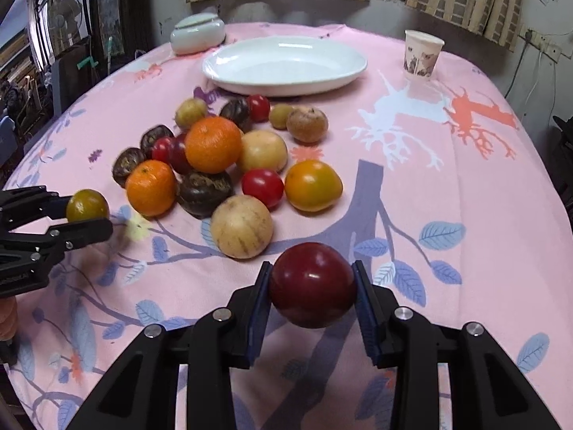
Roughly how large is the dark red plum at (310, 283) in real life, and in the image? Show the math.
True size ≈ 3.8 cm
Edges: (281, 253), (341, 316)
Size in the image = √((341 - 281)² + (316 - 253)²) = 87 px
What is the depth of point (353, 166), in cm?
21.8
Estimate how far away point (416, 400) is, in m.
0.041
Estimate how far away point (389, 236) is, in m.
0.175
